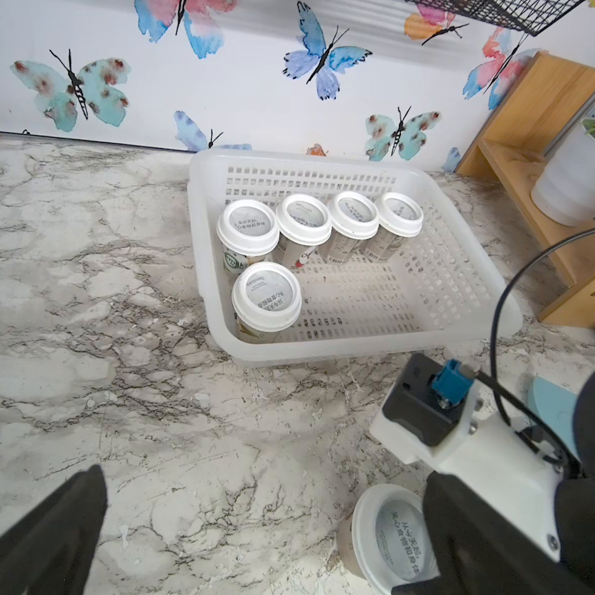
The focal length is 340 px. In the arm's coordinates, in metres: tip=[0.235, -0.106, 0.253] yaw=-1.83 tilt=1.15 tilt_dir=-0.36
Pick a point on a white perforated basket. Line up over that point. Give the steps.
White perforated basket: pixel (459, 279)
Going straight down, the gripper lands at: (196, 552)
Offset right in the image ≈ 0.277 m
Offset up in the image ≈ 0.250 m
Image right, in the arm's axes = (cos(yaw), sin(yaw)) = (cos(-1.83), sin(-1.83)) = (-0.256, -0.967)
Image up, in the arm's axes = (-sin(yaw), cos(yaw)) = (0.967, -0.256)
Move = offset right * image right + offset up * image up = 0.277 * (-0.256, -0.967) + 0.250 * (0.967, -0.256) = (0.171, -0.332) m
Goal = tip + move = (0.235, -0.106) + (0.171, -0.332) = (0.406, -0.438) m
Distance to move = sqrt(0.171^2 + (-0.332)^2) = 0.373 m
Already lined up (within 0.02 m)? 0.373 >= 0.02, so no
